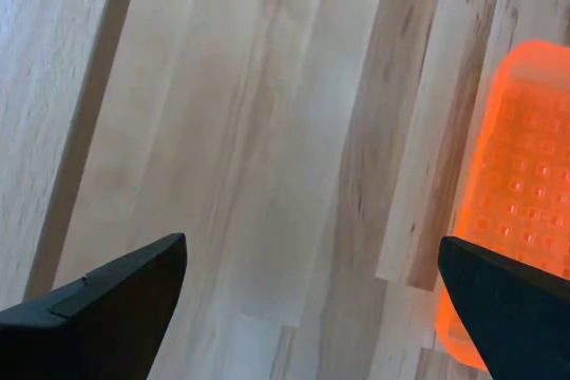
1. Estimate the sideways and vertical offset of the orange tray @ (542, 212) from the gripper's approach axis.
0.173 metres to the right, 0.042 metres down.
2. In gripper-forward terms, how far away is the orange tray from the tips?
~0.130 metres.
